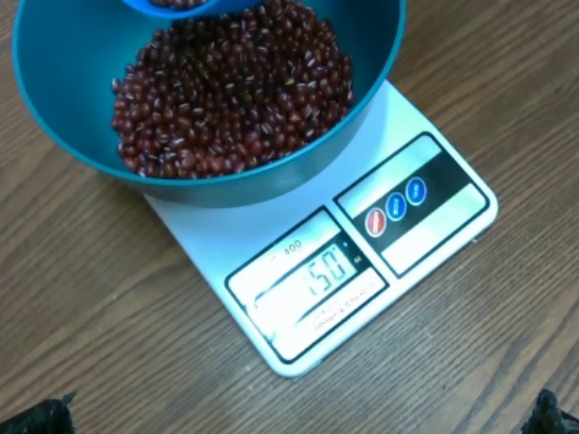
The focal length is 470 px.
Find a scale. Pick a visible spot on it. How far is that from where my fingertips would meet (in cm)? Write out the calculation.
Where the fingertips would meet: pixel (300, 428), depth ≈ 9.5 cm
Scale: pixel (309, 258), depth ≈ 24.8 cm
Ahead = object depth - fingertip depth = 24.8 - 9.5 = 15.3 cm
Right of the fingertips ≈ 0.3 cm
Down from the fingertips ≈ -3.6 cm
Total distance = sqrt(ahead^2 + right^2 + down^2) = sqrt(15.3^2 + 0.3^2 + (-3.6)^2) = 15.7 cm
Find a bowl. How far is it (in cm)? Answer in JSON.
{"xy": [77, 42], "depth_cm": 23.0}
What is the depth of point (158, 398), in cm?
24.7
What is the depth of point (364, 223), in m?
0.25
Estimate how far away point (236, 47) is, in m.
0.25
